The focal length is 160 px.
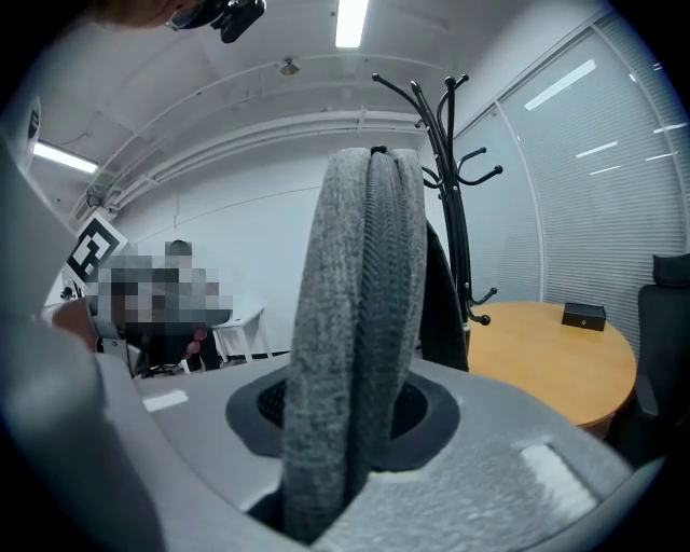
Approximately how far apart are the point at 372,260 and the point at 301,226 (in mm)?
1945

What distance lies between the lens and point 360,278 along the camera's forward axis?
0.064 meters

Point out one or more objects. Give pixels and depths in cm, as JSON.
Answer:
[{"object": "backpack", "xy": [360, 313], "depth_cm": 6.3}]

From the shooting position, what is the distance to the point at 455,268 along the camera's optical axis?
1.189ft

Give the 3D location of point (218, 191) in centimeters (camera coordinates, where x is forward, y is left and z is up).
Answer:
(170.1, 169.5, 106.9)

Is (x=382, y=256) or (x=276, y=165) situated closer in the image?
(x=382, y=256)

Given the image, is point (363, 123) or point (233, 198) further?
point (233, 198)

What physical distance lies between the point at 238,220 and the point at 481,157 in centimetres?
270.6

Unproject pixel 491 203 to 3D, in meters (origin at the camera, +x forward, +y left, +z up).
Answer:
(1.125, -1.304, 0.624)

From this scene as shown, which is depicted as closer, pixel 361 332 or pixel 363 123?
pixel 361 332

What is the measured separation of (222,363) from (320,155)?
3.169 meters

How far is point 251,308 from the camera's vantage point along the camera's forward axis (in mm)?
1831

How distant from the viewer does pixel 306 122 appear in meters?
1.341

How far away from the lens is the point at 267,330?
6.251 ft

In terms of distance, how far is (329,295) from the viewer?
0.061 meters

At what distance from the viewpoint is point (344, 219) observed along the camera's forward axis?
0.212ft

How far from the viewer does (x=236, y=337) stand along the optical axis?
6.261 feet

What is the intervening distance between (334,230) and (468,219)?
77.41 inches
